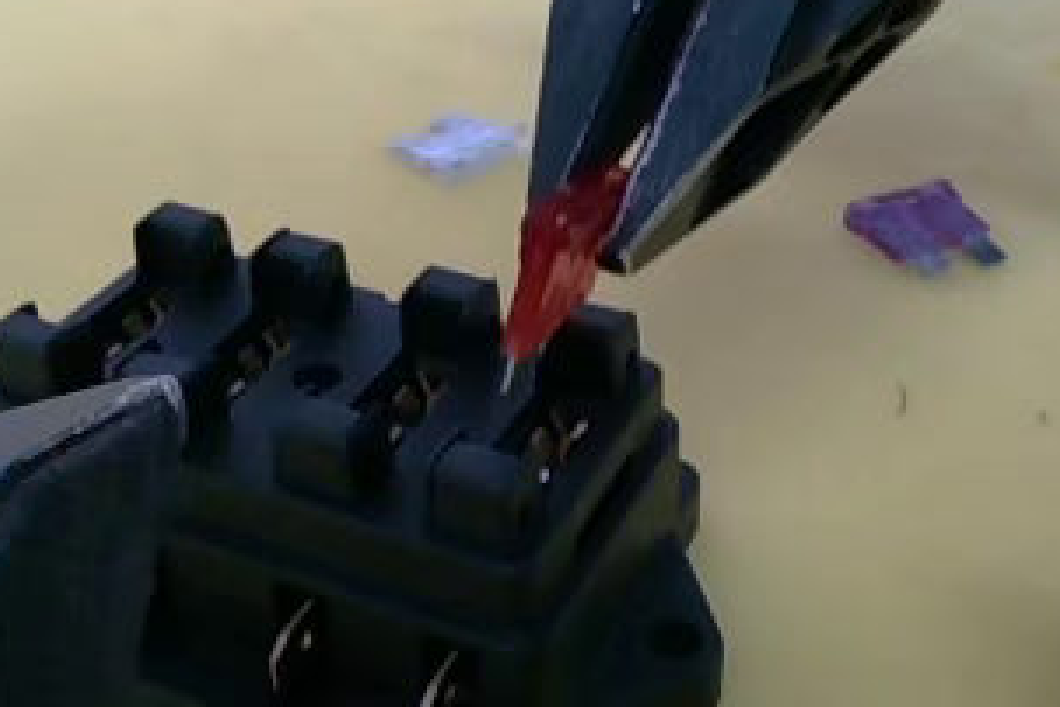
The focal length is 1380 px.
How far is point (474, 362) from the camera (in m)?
0.140
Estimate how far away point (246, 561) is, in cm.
13.0
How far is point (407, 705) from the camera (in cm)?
12.9
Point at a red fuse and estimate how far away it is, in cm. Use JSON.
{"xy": [564, 257], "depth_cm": 12.5}
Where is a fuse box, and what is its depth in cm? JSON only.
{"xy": [355, 495], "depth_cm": 12.7}
